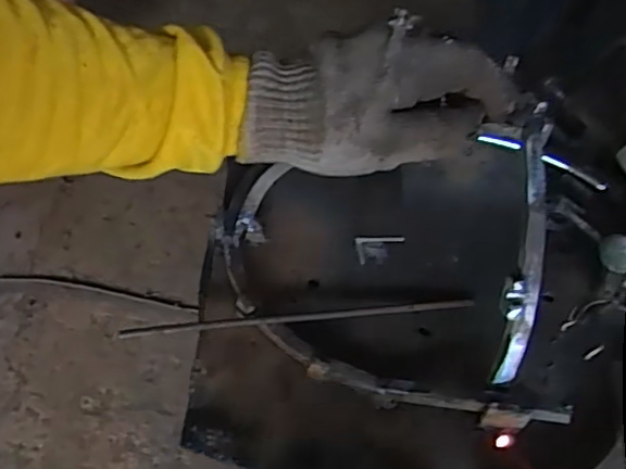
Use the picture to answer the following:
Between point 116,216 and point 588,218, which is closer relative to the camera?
point 588,218

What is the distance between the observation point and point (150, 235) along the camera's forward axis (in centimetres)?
150.3

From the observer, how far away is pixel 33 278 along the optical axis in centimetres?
142.0

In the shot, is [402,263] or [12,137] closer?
[12,137]

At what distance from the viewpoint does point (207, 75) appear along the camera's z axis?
32.4cm

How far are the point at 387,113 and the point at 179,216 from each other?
1240 millimetres

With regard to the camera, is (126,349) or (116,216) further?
(116,216)

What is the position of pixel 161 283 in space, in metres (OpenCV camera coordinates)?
(-0.328, 0.107, 1.421)

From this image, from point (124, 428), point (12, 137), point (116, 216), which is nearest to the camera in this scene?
point (12, 137)

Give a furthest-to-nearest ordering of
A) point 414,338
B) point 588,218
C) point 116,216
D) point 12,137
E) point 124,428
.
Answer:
point 116,216 > point 124,428 > point 588,218 > point 414,338 > point 12,137

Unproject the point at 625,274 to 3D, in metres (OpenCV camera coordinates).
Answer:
(0.208, 0.026, 0.438)

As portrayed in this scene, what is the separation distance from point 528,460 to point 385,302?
12.8cm

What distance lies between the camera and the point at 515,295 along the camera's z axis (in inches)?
13.65

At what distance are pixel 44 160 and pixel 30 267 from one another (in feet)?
4.048

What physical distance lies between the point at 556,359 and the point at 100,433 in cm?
102.0

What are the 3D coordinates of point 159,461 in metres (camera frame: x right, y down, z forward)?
(-0.280, 0.415, 1.199)

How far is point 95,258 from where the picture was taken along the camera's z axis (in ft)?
4.783

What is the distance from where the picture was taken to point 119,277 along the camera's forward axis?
1.433 m

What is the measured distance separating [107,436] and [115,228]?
489 mm

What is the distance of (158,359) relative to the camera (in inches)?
51.52

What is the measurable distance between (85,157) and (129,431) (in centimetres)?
102.1

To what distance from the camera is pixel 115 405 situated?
126.5cm

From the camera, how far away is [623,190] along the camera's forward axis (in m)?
0.515
